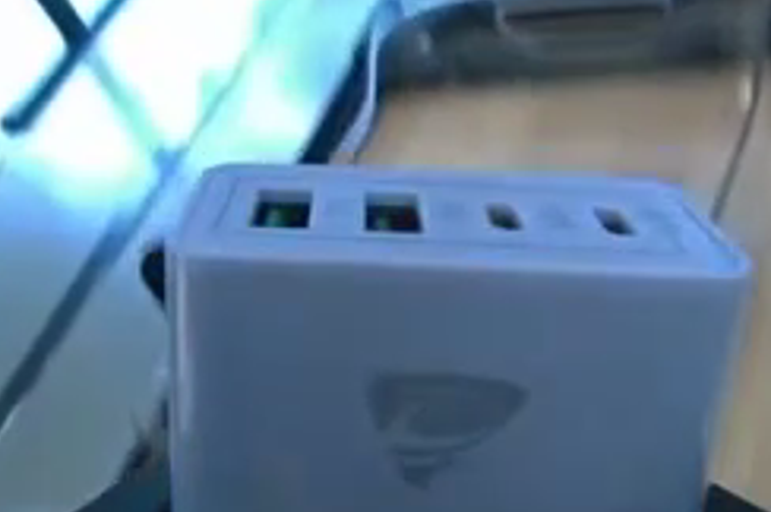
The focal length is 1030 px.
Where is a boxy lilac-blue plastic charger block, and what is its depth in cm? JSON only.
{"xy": [434, 491], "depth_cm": 8.6}
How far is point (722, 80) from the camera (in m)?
0.499
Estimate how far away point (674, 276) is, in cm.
7.9
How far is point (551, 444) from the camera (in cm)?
8.4
